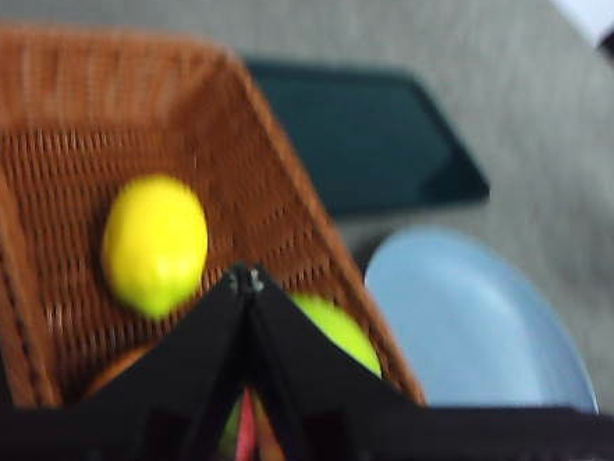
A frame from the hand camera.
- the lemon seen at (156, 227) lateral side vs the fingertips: Left
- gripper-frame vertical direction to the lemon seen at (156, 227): Down
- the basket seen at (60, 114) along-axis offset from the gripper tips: 277 millimeters
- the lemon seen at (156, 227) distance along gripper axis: 180 millimeters
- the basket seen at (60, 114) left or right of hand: Left
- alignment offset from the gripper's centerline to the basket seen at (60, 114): Left by 117 millimeters, then down by 43 millimeters
